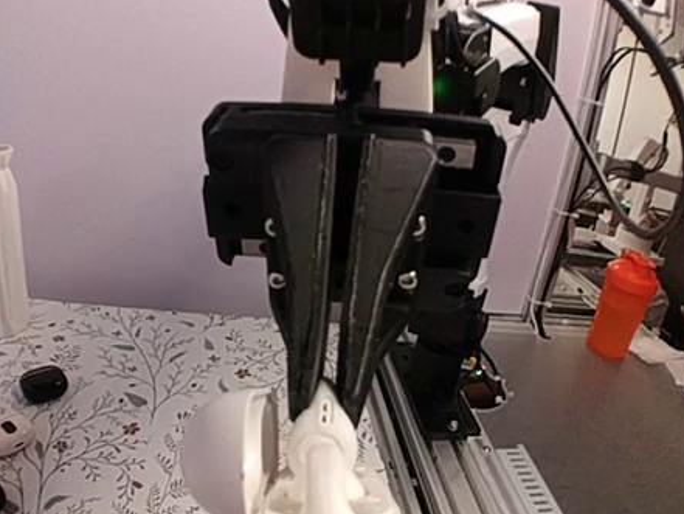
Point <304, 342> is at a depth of 11.8 cm.
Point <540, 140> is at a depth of 76.8 cm.
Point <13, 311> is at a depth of 58.3 cm.
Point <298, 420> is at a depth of 11.0 cm.
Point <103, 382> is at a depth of 54.5 cm.
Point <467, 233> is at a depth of 17.9 cm.
